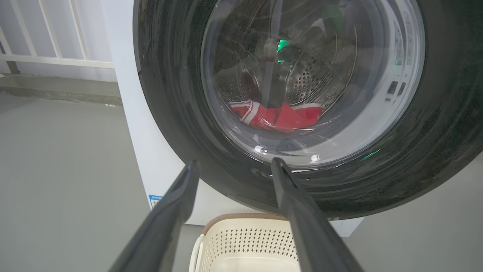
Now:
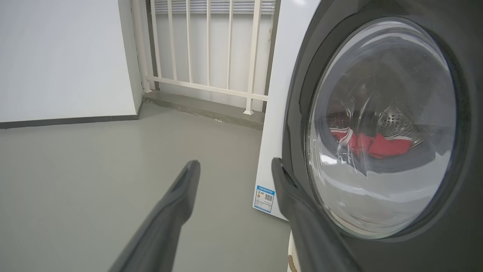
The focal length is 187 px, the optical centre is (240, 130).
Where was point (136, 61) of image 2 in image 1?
out of view
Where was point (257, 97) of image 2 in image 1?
hidden
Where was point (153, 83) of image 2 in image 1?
[5, 64]
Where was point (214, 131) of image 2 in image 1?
[105, 121]
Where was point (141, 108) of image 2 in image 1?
out of view
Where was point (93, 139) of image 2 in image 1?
out of view
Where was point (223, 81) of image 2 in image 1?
[105, 53]
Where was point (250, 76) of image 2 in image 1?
hidden
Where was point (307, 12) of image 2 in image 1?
out of view
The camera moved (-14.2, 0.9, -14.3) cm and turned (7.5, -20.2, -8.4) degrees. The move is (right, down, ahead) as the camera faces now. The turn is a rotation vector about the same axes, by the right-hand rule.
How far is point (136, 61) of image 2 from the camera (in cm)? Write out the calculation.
Match in image 1: out of view, so can't triangulate
Estimated depth ≈ 139.4 cm
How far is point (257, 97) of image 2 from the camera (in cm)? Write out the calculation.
Match in image 1: hidden, so can't triangulate
Estimated depth ≈ 122.5 cm
